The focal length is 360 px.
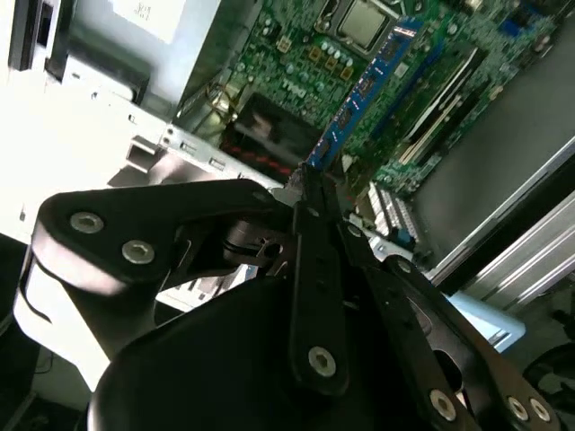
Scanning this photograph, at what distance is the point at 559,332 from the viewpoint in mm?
1614

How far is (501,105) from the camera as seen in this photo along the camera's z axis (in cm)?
34.6

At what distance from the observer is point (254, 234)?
11.2 cm

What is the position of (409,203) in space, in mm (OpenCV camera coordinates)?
(145, -11, 420)

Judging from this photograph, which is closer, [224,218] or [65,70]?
[224,218]

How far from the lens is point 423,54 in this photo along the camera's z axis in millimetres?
342

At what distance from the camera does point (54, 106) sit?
0.41m

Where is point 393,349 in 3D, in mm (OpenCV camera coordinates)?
(24, 30, 78)

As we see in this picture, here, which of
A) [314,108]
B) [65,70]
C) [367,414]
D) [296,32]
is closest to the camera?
[367,414]

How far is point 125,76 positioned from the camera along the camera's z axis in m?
0.23

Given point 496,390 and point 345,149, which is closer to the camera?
point 496,390

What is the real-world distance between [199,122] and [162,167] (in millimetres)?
171

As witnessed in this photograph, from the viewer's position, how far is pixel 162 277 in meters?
0.07

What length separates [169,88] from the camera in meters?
0.24

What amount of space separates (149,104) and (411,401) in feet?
0.78

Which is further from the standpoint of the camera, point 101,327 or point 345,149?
point 345,149

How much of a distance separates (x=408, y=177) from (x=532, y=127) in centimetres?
13.8

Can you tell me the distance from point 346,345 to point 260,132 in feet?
0.69

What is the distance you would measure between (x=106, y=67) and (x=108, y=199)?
0.18 m

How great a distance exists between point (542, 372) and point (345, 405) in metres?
1.53

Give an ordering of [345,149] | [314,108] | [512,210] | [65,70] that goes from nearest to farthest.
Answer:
[65,70] < [512,210] < [314,108] < [345,149]

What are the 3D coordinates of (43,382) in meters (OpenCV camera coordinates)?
(-1.351, 0.949, 1.957)

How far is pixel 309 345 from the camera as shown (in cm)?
6.8
